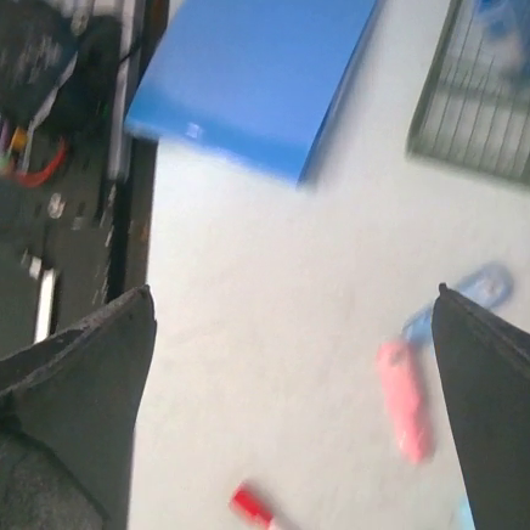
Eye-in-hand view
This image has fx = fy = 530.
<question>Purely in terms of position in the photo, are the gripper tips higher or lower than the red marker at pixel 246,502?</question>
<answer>higher</answer>
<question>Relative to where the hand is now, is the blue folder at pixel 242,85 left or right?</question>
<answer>left</answer>
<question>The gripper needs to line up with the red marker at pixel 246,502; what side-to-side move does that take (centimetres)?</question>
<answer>3.7 cm to the left</answer>
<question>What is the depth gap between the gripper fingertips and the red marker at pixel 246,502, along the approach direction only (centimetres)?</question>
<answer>0.9 cm</answer>
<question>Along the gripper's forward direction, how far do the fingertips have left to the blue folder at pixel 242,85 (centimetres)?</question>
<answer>30.0 cm</answer>
